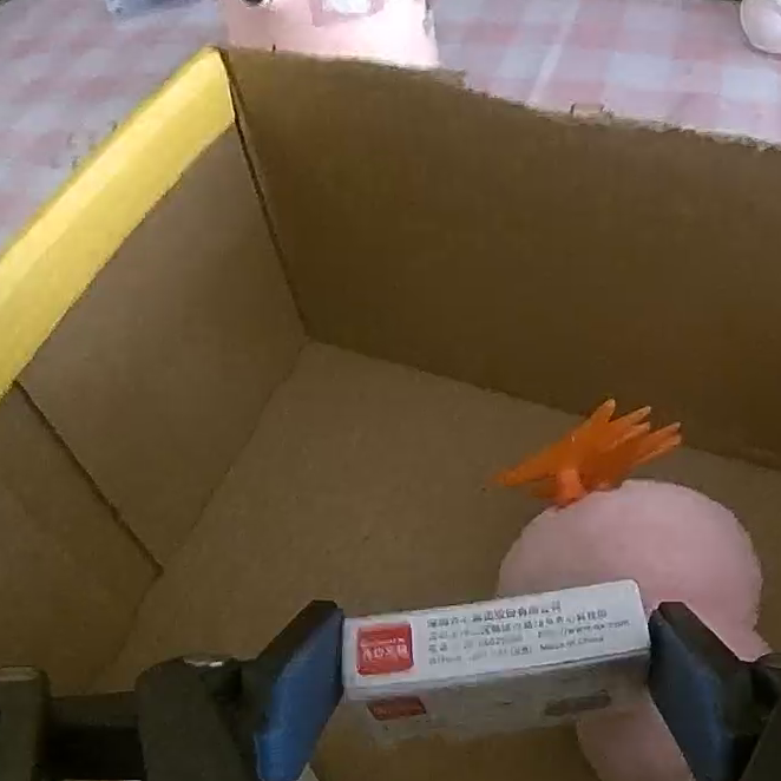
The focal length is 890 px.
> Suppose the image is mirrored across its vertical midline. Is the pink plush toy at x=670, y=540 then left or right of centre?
Left.
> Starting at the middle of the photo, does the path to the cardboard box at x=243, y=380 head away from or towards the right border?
Away from.
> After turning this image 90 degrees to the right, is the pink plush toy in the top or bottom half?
Bottom.
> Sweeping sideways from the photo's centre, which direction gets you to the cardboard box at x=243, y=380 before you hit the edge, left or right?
Left.
